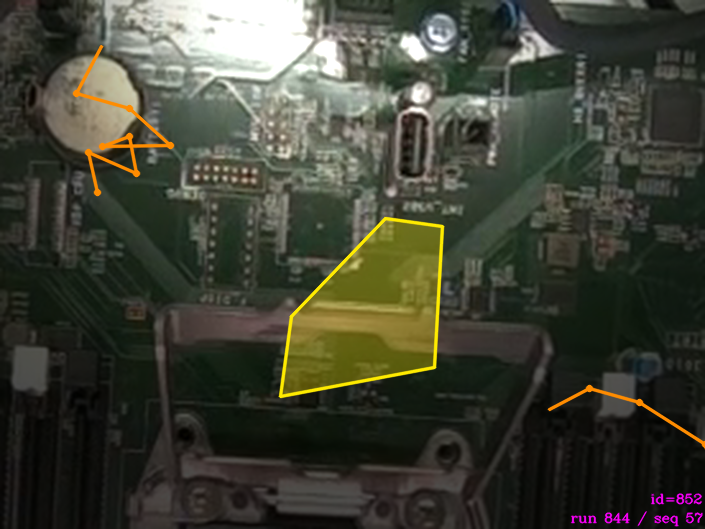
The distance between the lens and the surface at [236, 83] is 21.9 cm.
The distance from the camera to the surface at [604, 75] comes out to 22.7 cm.
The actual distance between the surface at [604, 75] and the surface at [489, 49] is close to 2.5 cm.
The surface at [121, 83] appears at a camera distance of 21.1 cm.
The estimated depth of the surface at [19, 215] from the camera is 21.1 cm.
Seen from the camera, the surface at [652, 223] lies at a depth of 22.5 cm.
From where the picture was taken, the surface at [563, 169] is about 22.4 cm away.
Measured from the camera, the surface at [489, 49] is 22.5 cm away.
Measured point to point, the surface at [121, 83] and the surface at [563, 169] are 9.5 cm apart.
